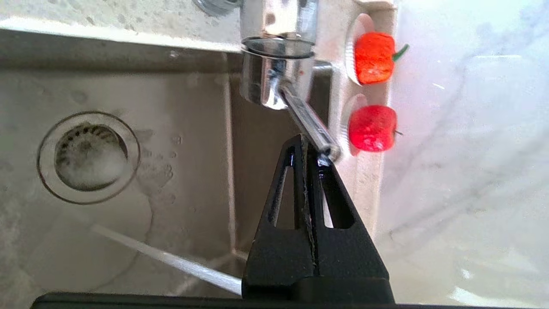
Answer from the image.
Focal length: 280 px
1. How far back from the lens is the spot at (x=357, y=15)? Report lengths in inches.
16.6
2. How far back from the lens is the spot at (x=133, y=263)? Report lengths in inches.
15.3
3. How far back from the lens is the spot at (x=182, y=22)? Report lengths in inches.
6.8
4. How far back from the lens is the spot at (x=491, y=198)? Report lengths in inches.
17.4
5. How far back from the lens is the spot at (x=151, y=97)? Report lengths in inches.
15.0
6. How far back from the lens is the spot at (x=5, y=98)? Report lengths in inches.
9.9
